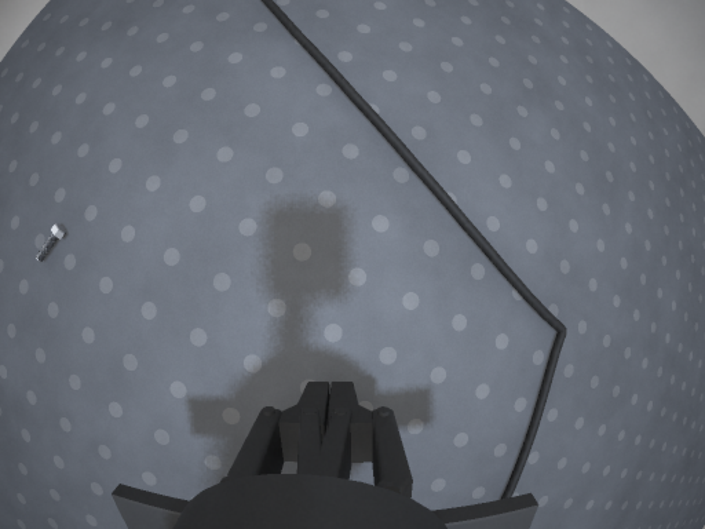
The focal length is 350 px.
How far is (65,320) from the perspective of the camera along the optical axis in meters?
0.133

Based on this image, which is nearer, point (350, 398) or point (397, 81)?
point (350, 398)

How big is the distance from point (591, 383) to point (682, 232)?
17.7 cm

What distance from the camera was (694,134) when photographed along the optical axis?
0.768 feet

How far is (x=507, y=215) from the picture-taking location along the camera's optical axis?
0.174 meters

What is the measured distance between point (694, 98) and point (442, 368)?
57.7 centimetres

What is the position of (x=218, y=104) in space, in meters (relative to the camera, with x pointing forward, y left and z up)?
(0.157, 0.070, 0.083)

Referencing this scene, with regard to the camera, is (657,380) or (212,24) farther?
(657,380)

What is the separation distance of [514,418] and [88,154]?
0.273 metres

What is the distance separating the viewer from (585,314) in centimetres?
17.6

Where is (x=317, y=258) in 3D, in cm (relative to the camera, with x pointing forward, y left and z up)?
(15.6, 1.6, 0.3)

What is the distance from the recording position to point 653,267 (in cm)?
19.2

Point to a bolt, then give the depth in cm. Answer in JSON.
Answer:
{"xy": [51, 241], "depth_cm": 13.1}

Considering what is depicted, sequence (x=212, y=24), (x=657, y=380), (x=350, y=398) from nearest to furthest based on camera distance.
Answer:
(x=350, y=398), (x=212, y=24), (x=657, y=380)

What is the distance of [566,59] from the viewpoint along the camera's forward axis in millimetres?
202

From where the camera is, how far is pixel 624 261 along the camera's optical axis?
0.613 feet

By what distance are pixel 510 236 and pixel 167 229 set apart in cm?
17.4

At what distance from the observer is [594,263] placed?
7.14 inches
